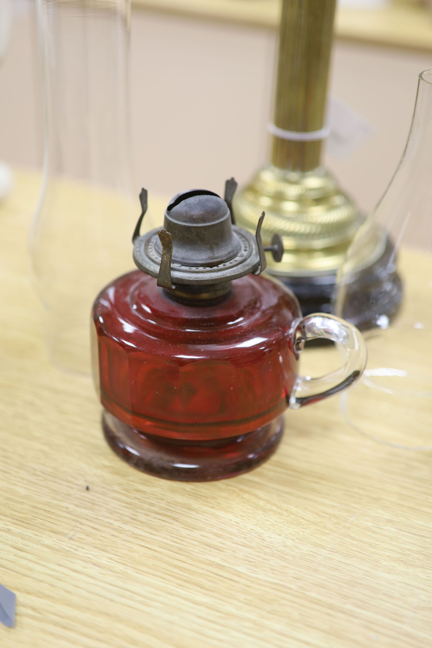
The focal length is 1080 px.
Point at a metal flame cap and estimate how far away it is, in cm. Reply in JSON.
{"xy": [199, 241], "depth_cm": 54.5}
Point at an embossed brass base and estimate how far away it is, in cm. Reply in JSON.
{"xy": [302, 228], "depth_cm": 72.3}
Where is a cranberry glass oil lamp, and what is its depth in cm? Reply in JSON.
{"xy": [206, 345], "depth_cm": 54.8}
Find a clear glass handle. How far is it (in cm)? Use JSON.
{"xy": [340, 374], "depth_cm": 58.1}
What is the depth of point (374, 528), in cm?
56.3
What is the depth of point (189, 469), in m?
0.585
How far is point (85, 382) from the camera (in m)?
0.669
